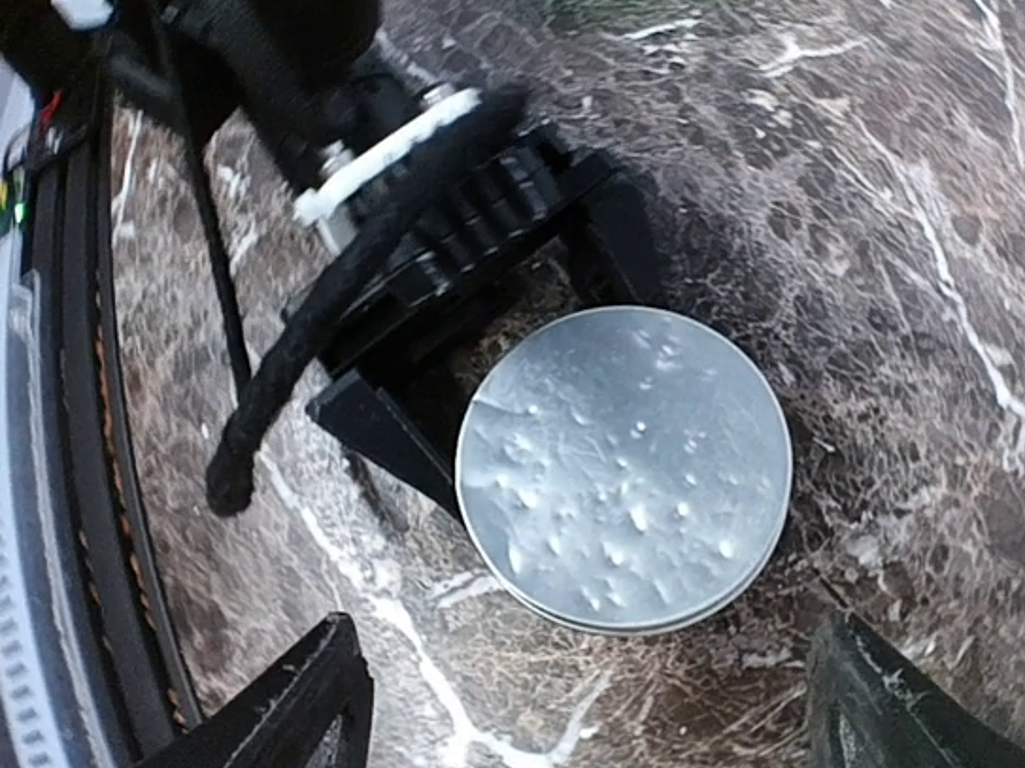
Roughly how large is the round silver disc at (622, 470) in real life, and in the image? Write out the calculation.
Real size: about 8.0 cm
Opposite edges: (457, 470), (789, 470)
Size in the image = 789 - 457 = 332 px
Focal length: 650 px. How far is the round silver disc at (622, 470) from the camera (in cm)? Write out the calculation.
Distance from the camera = focal length * real size / size in the image = 650 * 8.0 / 332 = 15.7 cm
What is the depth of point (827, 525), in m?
0.201
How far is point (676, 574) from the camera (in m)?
0.137
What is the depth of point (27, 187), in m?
0.323
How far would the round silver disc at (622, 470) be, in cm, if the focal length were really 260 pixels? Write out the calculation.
Distance from the camera = focal length * real size / size in the image = 260 * 8.0 / 332 = 6.3 cm
